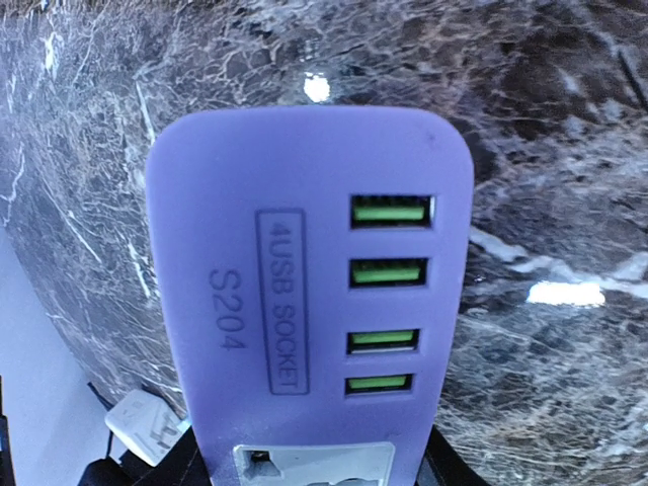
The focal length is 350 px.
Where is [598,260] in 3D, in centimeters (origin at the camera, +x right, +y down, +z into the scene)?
(7.8, 0.5, 7.3)

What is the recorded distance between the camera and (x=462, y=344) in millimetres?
107

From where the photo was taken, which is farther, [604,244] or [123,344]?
[123,344]

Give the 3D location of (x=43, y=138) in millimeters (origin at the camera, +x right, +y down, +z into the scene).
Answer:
(-191, -74, 185)

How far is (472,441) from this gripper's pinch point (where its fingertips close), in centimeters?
8.6

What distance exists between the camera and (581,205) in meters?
0.070

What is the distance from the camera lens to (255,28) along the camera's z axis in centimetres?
8.8

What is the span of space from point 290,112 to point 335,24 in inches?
1.83

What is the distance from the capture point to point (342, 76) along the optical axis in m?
0.085

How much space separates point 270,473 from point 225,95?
0.364 ft

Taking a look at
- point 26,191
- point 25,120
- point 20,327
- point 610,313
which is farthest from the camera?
point 20,327

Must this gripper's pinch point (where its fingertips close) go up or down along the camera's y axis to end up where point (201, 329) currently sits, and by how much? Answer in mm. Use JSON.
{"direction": "up", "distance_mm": 36}

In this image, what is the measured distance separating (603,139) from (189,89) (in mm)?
127

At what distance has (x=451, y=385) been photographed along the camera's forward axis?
0.386 ft

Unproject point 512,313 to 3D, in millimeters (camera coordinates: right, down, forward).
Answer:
(61, 21, 93)

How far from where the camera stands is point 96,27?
4.55 inches

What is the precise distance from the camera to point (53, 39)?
135 mm

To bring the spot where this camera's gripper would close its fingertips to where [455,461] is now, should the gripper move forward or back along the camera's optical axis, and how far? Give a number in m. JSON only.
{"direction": "back", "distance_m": 0.029}

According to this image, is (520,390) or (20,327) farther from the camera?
(20,327)

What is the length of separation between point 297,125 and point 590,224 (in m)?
0.078

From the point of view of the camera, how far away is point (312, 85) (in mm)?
90

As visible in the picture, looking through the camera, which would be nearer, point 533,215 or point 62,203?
point 533,215

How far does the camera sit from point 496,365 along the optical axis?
0.104 metres

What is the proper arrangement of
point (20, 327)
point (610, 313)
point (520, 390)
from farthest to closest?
point (20, 327) > point (520, 390) > point (610, 313)

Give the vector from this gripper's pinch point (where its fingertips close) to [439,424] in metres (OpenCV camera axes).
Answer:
(0.054, 0.027, 0.037)

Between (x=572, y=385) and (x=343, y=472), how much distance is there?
86 mm

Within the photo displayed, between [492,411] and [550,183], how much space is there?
0.092 meters
